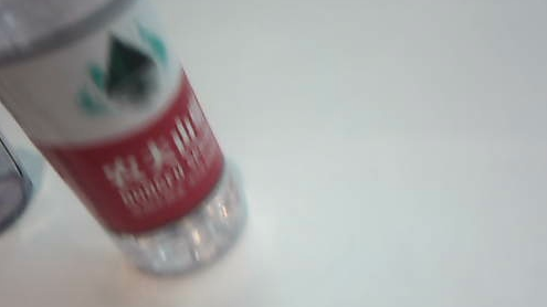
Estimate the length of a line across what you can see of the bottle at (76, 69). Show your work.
Physical size ~ 5.7 cm
Edge pixels: (16, 118), (152, 10)
Apparent size = sqrt((152 - 16)**2 + (118 - 10)**2) = 174 px
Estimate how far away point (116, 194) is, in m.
0.19
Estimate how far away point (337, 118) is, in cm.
28.3
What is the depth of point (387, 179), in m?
0.24
